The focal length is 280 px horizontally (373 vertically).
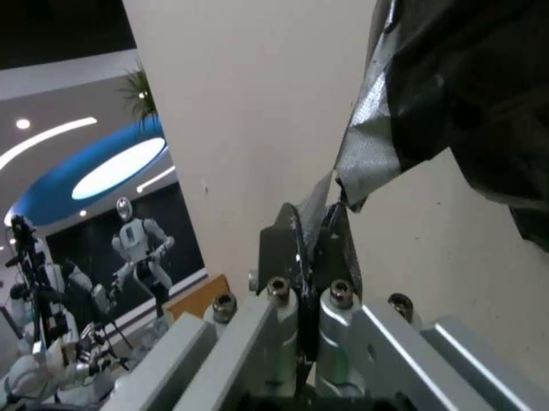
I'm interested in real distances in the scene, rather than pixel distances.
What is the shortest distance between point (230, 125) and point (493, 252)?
0.850 metres

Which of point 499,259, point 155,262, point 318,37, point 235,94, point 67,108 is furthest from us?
point 67,108

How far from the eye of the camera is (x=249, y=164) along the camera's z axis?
3.308ft

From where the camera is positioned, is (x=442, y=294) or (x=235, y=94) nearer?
(x=442, y=294)

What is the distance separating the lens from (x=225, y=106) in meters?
1.037

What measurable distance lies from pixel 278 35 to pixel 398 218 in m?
0.425

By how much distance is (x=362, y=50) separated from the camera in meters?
0.492

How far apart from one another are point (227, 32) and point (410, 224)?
0.694 m

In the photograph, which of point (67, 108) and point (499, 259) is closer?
point (499, 259)

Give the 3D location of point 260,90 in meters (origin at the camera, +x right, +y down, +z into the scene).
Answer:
(-0.038, -0.255, 0.810)

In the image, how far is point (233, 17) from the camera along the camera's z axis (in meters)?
0.823

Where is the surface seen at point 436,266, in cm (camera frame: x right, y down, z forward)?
(30.2, 8.3, 50.8)

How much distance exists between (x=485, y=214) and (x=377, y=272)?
10.35 inches

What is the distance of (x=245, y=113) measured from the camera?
3.036ft

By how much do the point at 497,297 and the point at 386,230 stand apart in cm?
20.1

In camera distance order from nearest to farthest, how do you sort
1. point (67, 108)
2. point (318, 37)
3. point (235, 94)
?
1. point (318, 37)
2. point (235, 94)
3. point (67, 108)

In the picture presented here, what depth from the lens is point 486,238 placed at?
422 millimetres

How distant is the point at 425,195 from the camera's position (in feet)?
1.578

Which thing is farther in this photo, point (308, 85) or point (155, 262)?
point (155, 262)

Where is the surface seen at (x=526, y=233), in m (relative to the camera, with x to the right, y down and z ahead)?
(0.336, 0.027, 0.362)

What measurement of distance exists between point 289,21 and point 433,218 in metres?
0.437

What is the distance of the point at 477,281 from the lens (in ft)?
1.488

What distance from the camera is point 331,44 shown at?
0.547 metres
